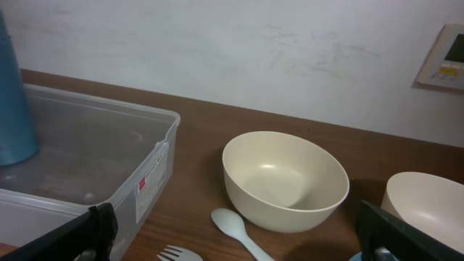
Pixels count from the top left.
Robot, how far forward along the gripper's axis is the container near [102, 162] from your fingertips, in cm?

24.0

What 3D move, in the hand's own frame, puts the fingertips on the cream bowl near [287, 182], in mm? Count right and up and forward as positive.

[91, -163, 238]

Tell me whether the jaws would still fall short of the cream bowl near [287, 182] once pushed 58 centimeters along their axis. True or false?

False.

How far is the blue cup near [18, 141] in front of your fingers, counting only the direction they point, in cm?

22.4

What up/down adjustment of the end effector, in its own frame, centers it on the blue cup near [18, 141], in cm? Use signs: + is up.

-8.4

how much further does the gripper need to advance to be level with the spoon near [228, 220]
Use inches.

5.8

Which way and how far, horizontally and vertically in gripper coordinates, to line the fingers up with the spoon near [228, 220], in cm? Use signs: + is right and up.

[-0.3, -15.3]

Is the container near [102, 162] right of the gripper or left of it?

left

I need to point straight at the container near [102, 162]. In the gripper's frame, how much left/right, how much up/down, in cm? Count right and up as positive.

[-20.2, -12.8]

